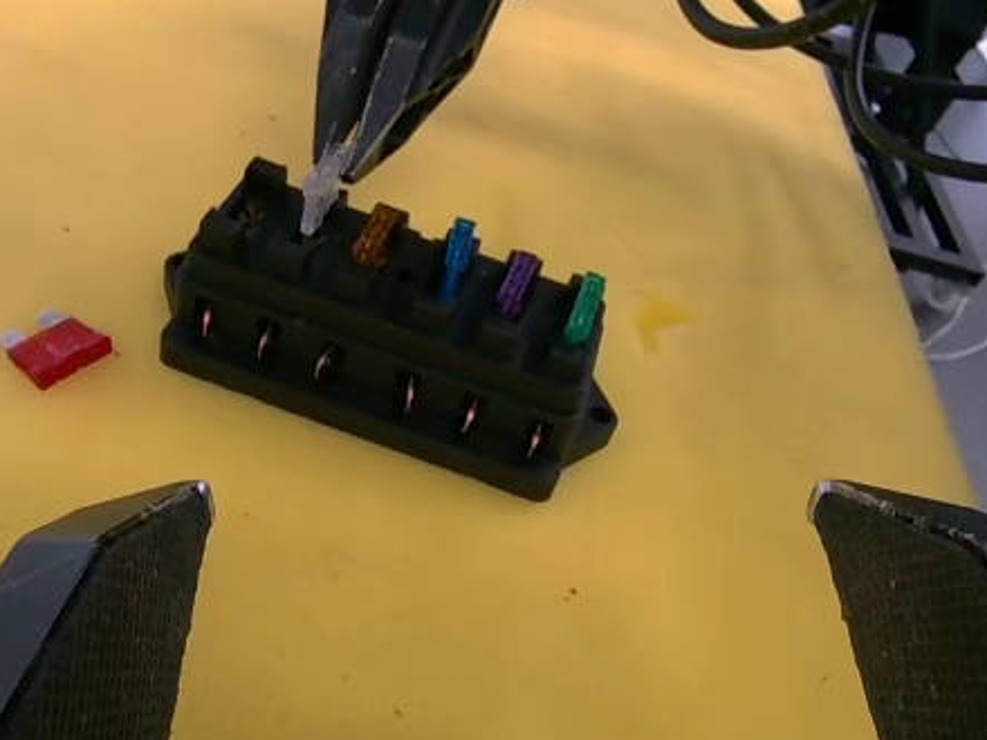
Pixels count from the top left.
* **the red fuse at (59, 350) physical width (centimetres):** 2
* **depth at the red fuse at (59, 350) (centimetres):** 20
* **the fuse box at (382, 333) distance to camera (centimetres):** 19
